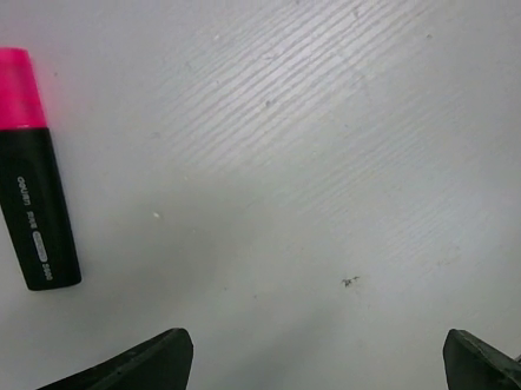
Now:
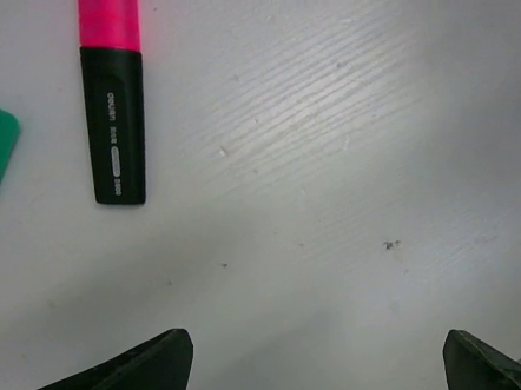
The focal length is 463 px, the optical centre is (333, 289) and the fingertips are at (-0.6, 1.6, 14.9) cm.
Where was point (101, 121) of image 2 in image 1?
[16, 208]
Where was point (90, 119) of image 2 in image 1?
[3, 205]
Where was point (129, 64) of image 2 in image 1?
[35, 143]
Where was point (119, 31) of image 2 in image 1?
[18, 109]
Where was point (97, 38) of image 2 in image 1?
out of view
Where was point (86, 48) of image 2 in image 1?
out of view
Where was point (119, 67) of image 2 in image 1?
[25, 148]
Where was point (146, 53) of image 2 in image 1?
[54, 123]
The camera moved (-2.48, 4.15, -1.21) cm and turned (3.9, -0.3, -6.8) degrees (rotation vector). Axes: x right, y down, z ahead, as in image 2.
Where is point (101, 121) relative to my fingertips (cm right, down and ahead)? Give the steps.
Match in image 1: (16, 208)
Lens distortion: small
Corrected for the turn = (16, 208) rotated by (-3.9, 0.3, 6.8) degrees = (33, 204)
Disparity in y = 204 − 121 = 83 px
Pixels from centre = 204 − 289 = -85 px
Depth = (focal length × move down − pixels from centre × move ahead) ÷ disparity = (463 × 4.15 − (-85) × (-1.21)) ÷ 83 = (1921.45 − 102.85) ÷ 83 = 1818.6 ÷ 83 = 21.9 cm
Right of the camera = (x − centre x) × depth ÷ focal length = (101 − 333) × 21.9 ÷ 463 = -11.0 cm
Down from the camera = (y − centre y) × depth ÷ focal length = (121 − 289) × 21.9 ÷ 463 = -7.9 cm
Offset = (right, down, depth) − fingertips = (-11.0, -7.9, 21.9) − (-0.6, 1.6, 14.9) = (-10.4, -9.5, 7.0) cm
Between the fingers? no
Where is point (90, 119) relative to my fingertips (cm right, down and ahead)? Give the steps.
Match in image 1: (3, 205)
Lens distortion: small
Corrected for the turn = (3, 205) rotated by (-3.9, 0.3, 6.8) degrees = (21, 200)
Disparity in y = 200 − 119 = 81 px
Pixels from centre = 200 − 289 = -89 px
Depth = (focal length × move down − pixels from centre × move ahead) ÷ disparity = (463 × 4.15 − (-89) × (-1.21)) ÷ 81 = (1921.45 − 107.69) ÷ 81 = 1813.76 ÷ 81 = 22.4 cm
Right of the camera ≈ -12.0 cm
Down from the camera ≈ -8.3 cm
Offset = (right, down, depth) − fingertips = (-12.0, -8.3, 22.4) − (-0.6, 1.6, 14.9) = (-11.4, -9.9, 7.5) cm
Between the fingers? no
